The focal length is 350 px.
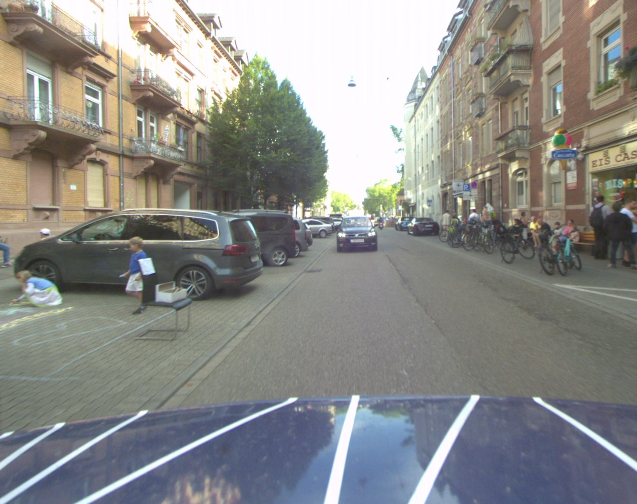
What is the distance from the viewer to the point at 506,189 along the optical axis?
17.9 metres

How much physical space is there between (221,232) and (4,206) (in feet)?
35.0

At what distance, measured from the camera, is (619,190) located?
969 cm

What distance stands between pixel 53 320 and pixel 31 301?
0.54 m

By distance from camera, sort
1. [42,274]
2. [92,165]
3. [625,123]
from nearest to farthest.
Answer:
[42,274] < [625,123] < [92,165]

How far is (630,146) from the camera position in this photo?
908 centimetres

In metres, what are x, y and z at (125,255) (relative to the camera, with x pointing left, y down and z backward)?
(3.49, 0.02, -7.00)

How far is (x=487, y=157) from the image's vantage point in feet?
65.9

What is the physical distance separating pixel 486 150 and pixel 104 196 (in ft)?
68.3

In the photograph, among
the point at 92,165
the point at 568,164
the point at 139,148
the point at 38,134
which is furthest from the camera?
the point at 139,148

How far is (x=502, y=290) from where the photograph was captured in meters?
7.30

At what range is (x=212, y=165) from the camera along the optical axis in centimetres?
2567

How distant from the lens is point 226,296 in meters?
6.91

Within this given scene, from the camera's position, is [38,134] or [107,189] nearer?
[38,134]

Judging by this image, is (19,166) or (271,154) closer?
(19,166)

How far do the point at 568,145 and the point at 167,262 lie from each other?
13003 mm

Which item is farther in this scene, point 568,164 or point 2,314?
point 568,164

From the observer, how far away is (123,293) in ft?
23.1

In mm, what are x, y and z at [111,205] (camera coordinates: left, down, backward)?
(9832, -2364, -18187)

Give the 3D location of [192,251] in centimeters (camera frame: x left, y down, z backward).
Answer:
(224, -6, -680)

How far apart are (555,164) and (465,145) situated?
12472 mm

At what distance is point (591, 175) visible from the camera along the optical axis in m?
10.9

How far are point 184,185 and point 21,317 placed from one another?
20185mm
